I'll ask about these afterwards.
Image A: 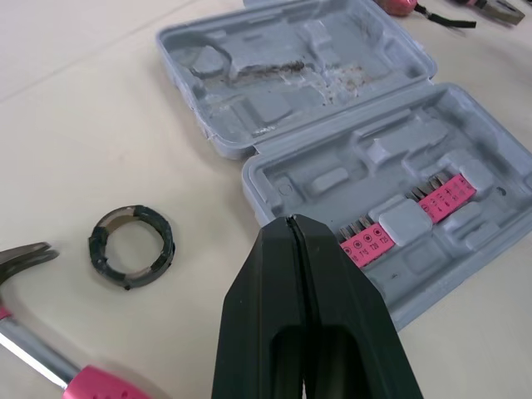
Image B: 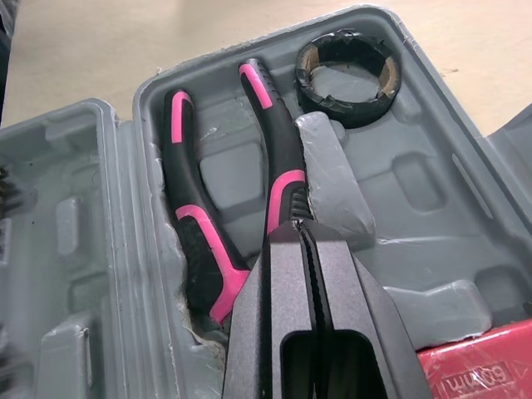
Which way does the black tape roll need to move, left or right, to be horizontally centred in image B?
left

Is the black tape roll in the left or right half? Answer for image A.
left

